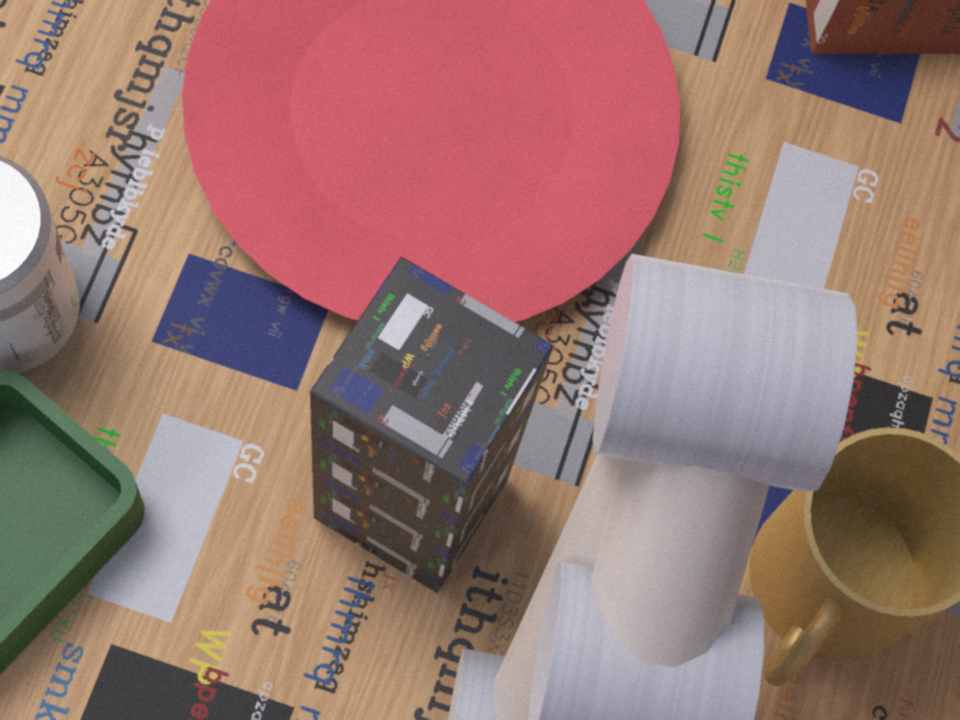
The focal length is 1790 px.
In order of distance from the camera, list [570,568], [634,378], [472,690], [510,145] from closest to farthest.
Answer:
[634,378] → [570,568] → [472,690] → [510,145]

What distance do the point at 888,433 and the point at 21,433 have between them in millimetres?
418

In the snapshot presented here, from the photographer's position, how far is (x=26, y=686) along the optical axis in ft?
2.781

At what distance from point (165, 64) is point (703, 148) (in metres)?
0.294

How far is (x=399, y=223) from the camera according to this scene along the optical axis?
3.080 ft

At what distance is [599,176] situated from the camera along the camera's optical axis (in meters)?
0.950

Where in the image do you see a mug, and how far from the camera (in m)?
(867,544), 0.900 m

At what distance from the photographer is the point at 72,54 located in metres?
0.961

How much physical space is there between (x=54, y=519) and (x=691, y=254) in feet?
1.163

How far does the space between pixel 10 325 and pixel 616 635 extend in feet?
1.126

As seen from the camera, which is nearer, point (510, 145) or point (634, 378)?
point (634, 378)

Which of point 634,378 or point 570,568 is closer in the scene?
point 634,378

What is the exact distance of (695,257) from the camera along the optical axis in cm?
95.0

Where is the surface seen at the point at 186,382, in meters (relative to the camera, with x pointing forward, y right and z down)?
(0.905, -0.148, 0.011)

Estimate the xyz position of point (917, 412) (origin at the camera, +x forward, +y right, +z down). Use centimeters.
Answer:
(93.0, 22.7, 2.7)

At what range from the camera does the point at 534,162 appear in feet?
3.139

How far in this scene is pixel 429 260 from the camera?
0.929 metres

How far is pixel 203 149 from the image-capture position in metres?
0.930
